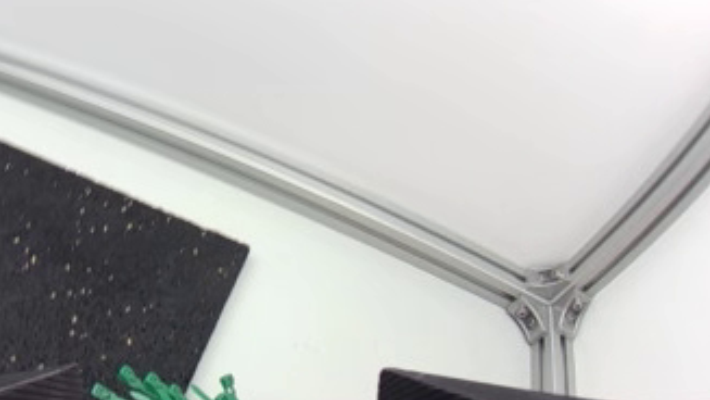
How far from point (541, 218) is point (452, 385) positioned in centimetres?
50.3

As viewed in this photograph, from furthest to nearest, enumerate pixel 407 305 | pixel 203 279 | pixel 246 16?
pixel 407 305
pixel 246 16
pixel 203 279

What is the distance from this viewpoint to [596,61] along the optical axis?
0.420 metres

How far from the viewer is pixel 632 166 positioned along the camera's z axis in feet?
1.558

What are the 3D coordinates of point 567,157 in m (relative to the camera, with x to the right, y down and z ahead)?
(0.228, -0.048, 0.490)

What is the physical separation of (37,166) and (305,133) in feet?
0.942

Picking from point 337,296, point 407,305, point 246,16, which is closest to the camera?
point 246,16

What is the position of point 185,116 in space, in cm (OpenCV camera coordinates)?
(-18.7, -9.7, 52.8)

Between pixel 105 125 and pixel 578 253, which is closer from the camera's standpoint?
pixel 105 125

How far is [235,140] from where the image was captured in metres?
0.532

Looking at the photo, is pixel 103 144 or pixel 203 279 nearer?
pixel 203 279

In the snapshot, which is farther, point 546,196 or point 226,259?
point 546,196

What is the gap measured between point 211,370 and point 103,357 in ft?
0.301

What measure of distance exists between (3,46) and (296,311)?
49.6 centimetres

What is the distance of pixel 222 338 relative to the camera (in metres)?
0.405

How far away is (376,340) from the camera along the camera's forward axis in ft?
1.556

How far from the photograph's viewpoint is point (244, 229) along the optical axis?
49.9 centimetres

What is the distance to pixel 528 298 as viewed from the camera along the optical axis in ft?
1.846

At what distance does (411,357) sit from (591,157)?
28.1 centimetres

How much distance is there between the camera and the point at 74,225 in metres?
0.402

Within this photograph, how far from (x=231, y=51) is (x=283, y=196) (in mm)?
167

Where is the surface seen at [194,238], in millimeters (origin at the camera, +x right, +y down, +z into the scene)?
(-151, 35, 448)

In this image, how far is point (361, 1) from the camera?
430mm
